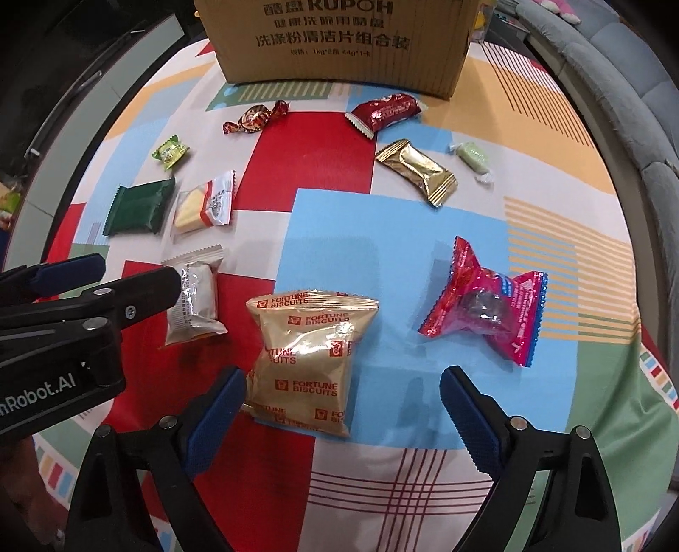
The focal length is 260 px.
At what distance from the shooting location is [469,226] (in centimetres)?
15.8

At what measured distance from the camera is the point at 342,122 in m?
0.18

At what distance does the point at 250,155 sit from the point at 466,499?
11.95 inches

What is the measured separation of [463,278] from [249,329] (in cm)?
12.6

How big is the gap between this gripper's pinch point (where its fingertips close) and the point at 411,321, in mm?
47

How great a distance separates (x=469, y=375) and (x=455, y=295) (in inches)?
2.13

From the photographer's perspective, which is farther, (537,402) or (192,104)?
(192,104)

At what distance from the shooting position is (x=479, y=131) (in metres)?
0.18

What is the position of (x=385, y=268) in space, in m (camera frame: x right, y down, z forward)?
(0.025, -0.015, 0.155)

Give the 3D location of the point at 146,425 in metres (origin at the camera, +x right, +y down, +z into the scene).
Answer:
(-0.155, 0.105, 0.142)

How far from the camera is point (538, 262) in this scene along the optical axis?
0.494 ft

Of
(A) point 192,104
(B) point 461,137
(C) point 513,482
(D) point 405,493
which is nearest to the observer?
(C) point 513,482

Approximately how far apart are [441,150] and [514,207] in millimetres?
70

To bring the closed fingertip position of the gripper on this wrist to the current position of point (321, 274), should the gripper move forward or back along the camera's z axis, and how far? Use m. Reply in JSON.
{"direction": "forward", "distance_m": 0.027}

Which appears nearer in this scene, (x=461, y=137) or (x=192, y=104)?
(x=461, y=137)

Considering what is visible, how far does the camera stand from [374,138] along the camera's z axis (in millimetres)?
176

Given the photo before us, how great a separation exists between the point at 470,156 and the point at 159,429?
0.769 ft

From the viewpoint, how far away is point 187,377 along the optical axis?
0.15 metres

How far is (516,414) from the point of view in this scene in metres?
0.13

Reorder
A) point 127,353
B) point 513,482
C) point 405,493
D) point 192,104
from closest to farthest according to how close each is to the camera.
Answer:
point 513,482 < point 405,493 < point 127,353 < point 192,104

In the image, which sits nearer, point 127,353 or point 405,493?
point 405,493

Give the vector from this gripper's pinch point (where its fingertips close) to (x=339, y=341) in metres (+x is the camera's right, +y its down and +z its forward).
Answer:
(-0.003, -0.015, -0.015)

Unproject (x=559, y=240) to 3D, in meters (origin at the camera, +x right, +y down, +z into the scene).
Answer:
(0.173, -0.042, 0.153)

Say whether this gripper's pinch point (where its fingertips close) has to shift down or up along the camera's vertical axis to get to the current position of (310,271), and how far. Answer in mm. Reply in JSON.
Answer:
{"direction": "up", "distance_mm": 49}

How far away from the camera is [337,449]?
0.446 feet

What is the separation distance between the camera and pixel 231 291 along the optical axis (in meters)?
0.16

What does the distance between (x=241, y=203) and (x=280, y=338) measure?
11.1 cm
